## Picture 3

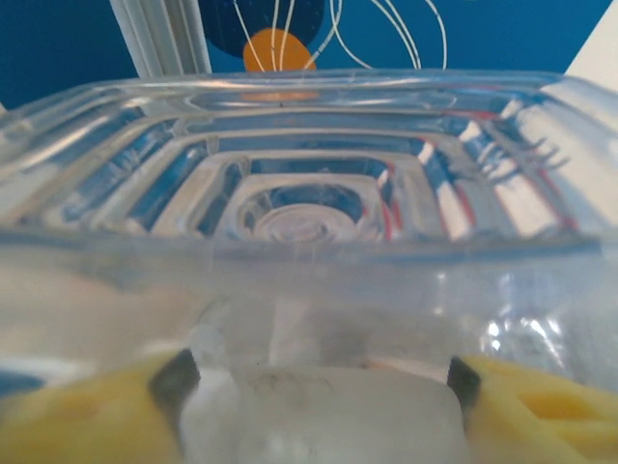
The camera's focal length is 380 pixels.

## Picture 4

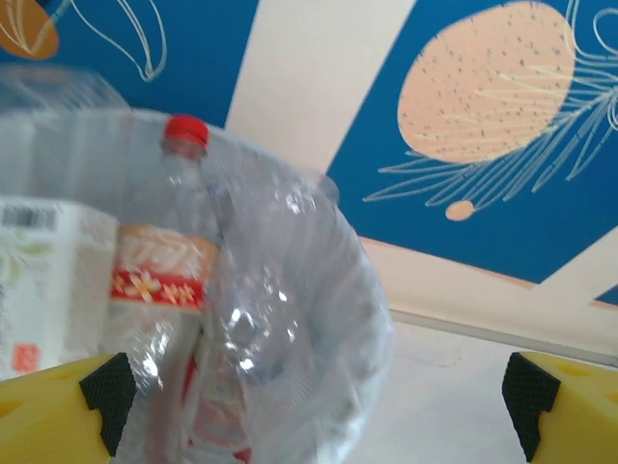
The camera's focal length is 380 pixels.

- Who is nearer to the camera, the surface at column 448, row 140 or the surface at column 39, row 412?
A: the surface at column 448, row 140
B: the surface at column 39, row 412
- B
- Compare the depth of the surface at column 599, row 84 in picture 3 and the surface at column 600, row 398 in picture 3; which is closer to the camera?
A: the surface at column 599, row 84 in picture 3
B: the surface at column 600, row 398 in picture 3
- B
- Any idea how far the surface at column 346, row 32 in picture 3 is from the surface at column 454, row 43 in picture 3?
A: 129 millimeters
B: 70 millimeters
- B
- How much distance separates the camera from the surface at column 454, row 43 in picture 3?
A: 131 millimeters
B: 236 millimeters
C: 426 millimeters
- B
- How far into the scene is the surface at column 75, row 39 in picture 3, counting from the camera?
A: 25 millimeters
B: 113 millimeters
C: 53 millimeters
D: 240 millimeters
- D
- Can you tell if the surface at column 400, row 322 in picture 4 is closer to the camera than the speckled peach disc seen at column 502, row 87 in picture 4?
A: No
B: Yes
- A
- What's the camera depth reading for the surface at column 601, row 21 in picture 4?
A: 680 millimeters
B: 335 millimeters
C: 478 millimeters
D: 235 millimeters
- B
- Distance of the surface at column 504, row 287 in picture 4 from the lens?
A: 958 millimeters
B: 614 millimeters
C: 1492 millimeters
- B
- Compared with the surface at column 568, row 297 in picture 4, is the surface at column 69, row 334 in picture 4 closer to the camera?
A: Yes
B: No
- A
